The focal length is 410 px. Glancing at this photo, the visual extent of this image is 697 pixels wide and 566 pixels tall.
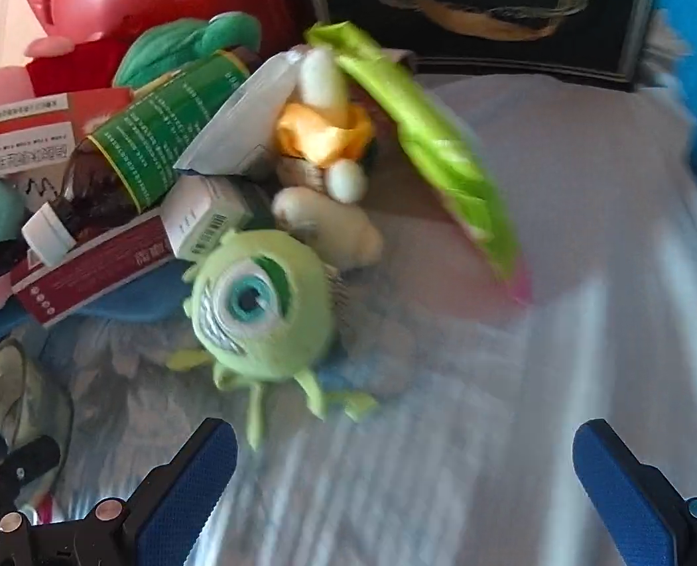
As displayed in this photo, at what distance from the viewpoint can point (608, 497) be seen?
7.2 centimetres

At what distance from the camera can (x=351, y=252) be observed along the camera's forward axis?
0.190 meters

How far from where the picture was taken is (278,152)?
0.188 meters

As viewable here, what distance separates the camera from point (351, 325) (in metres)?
0.201

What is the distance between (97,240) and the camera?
0.186m

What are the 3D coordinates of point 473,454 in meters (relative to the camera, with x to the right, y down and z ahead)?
(0.051, 0.072, 0.156)

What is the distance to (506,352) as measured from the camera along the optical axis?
0.577 ft

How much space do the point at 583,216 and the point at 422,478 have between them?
166 mm

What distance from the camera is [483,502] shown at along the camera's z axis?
14.4 centimetres

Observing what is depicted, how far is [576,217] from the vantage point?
0.670 ft

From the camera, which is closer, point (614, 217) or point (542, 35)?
point (614, 217)

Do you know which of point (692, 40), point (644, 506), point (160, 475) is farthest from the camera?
point (692, 40)

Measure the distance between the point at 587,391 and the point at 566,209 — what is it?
10.7cm

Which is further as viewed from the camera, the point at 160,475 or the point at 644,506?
the point at 160,475

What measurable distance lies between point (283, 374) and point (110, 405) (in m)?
0.126

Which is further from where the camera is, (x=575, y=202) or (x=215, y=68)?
(x=575, y=202)

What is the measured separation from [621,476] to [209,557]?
6.92 inches

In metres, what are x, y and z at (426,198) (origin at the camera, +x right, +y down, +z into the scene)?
(0.045, -0.049, 0.232)

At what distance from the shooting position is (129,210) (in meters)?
0.176

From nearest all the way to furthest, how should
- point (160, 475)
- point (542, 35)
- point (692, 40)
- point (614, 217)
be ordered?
point (160, 475) → point (692, 40) → point (614, 217) → point (542, 35)

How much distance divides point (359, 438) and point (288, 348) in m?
0.051

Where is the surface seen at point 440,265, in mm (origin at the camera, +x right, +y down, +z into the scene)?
(47, -9, 208)

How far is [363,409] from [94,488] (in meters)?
0.168
